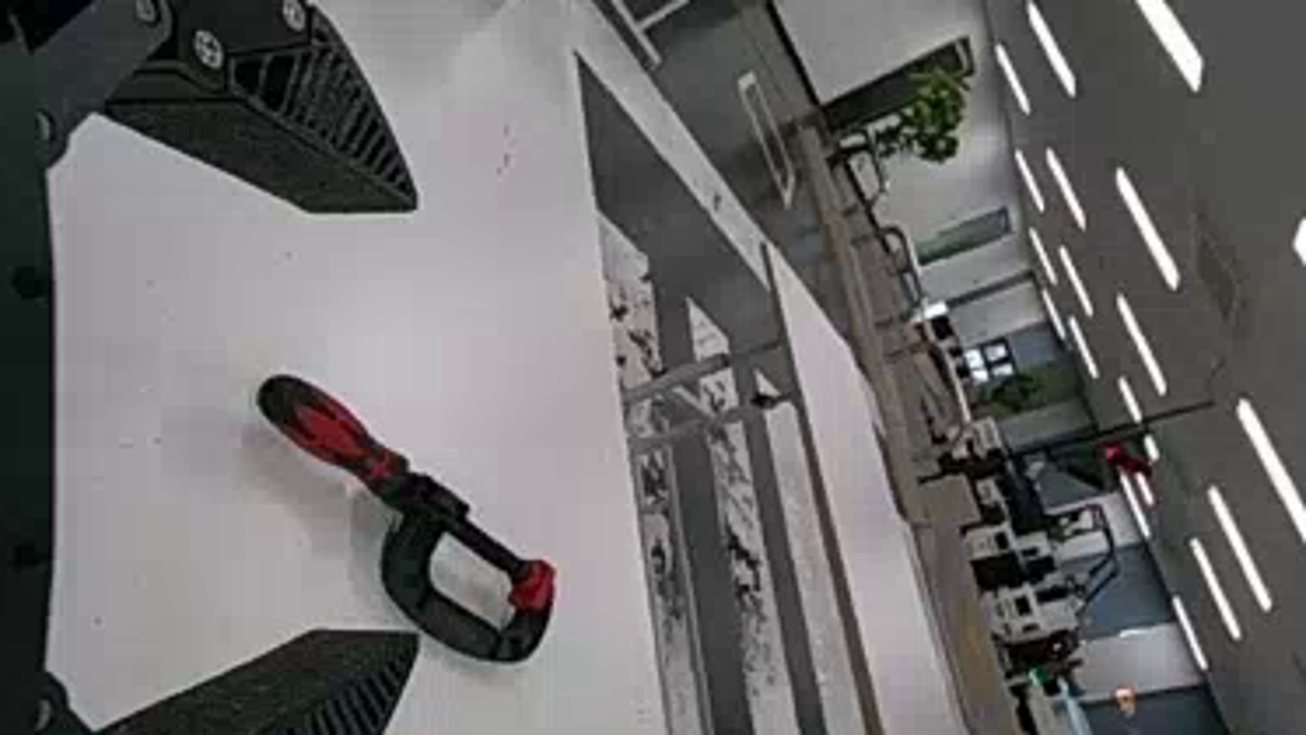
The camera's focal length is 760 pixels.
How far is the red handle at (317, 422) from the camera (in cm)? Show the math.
Actual size ≈ 7.0 cm
Opposite edges: (265, 388), (399, 477)
Size in pixels = √((399 − 265)² + (477 − 388)²) = 161 px
Depth = focal length × actual size ÷ size in pixels = 760 × 7.0 ÷ 161 = 33.0 cm
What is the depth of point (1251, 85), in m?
3.969
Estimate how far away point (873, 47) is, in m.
9.525
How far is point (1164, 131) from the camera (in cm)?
546.8
